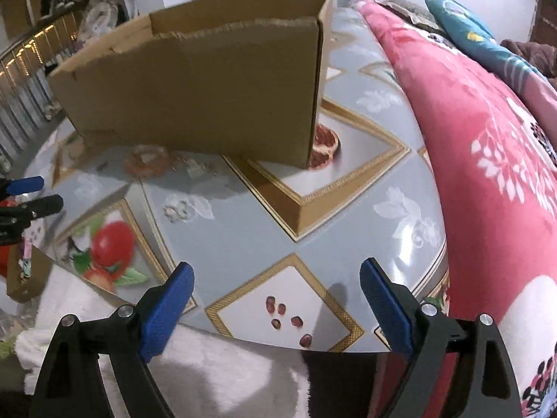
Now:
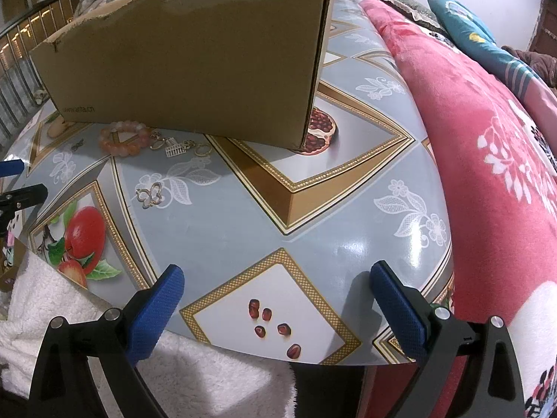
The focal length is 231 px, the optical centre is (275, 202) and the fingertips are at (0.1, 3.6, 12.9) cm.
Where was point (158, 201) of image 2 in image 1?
[184, 216]
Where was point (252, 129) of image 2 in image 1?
[264, 150]
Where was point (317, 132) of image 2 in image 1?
[322, 147]
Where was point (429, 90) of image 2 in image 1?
[426, 99]
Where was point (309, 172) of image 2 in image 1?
[315, 186]
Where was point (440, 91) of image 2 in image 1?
[436, 98]
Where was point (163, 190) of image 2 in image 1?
[188, 207]
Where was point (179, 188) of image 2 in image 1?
[202, 204]
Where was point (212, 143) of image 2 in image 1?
[228, 163]
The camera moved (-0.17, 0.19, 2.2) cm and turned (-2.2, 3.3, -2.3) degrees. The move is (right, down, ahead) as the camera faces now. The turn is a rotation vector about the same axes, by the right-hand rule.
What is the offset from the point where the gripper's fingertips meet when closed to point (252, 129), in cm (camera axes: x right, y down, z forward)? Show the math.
Match in image 1: (264, 150)
Lens distortion: too large to triangulate
Estimated depth ≈ 15.0 cm
Right of the camera ≈ -1.5 cm
Down from the camera ≈ -5.0 cm
Offset = (right, down, depth) - fingertips = (-1.5, -5.0, 15.0) - (0.1, 3.6, 12.9) = (-1.6, -8.6, 2.1) cm
Between the fingers? no
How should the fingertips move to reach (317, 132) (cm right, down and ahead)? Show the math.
Match in image 1: (322, 147)
Lens distortion: small
Corrected for the turn = (322, 147) rotated by (2.2, -3.3, 2.3) degrees = (311, 140)
Disparity in y = 140 - 132 = 8 px, too small to triangulate
Estimated depth ≈ 17.0 cm
Right of the camera ≈ 3.3 cm
Down from the camera ≈ -5.4 cm
Offset = (right, down, depth) - fingertips = (3.3, -5.4, 17.0) - (0.1, 3.6, 12.9) = (3.2, -9.0, 4.1) cm
Between the fingers? no
